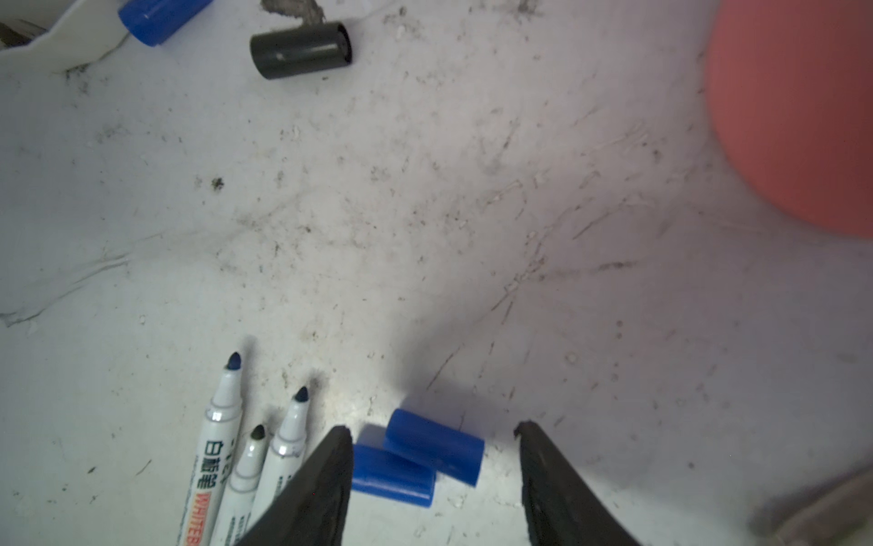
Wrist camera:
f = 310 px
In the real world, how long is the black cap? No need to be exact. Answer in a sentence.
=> That's around 4 cm.
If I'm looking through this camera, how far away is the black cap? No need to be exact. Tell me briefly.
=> About 11 cm.
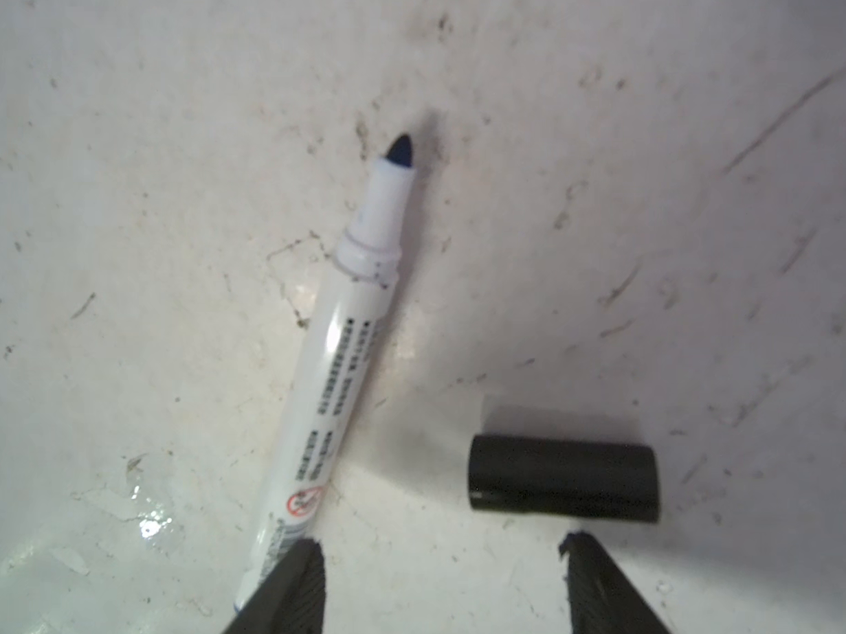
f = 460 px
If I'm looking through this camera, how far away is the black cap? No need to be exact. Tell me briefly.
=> About 9 cm.
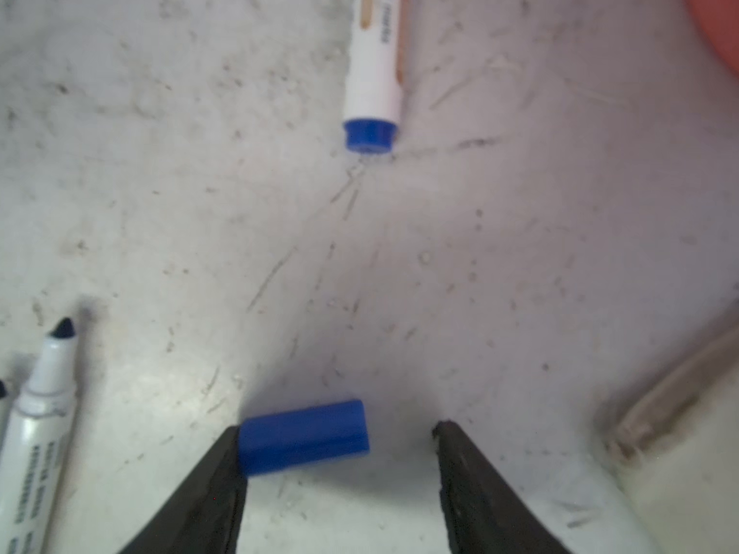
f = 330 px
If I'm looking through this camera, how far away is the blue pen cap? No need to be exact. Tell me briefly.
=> About 9 cm.
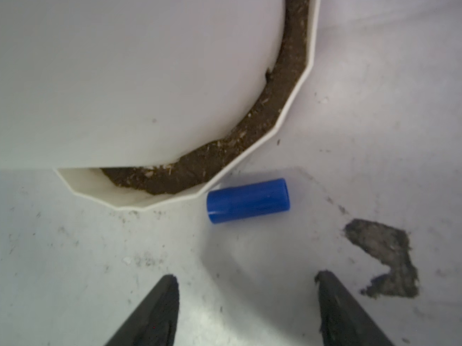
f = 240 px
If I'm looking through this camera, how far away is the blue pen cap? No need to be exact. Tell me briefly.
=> About 10 cm.
